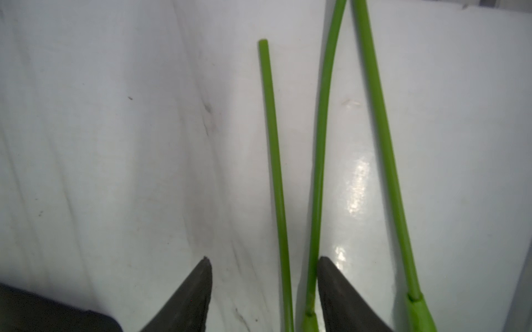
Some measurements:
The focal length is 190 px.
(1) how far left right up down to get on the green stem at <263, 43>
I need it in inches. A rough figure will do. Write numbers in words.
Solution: Left by zero inches and up by four inches.
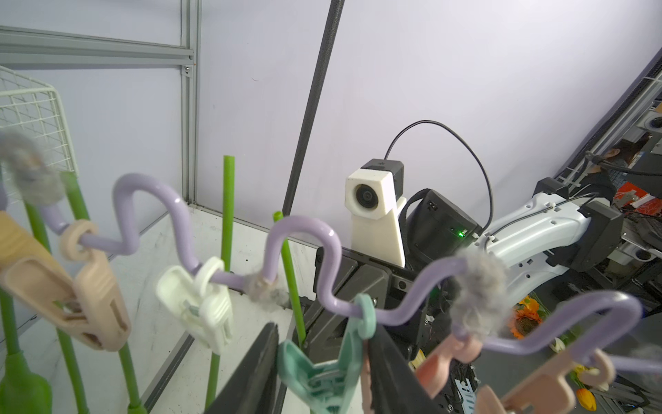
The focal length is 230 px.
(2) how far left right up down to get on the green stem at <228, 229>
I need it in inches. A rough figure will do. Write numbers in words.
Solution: Left by two inches and up by one inch.
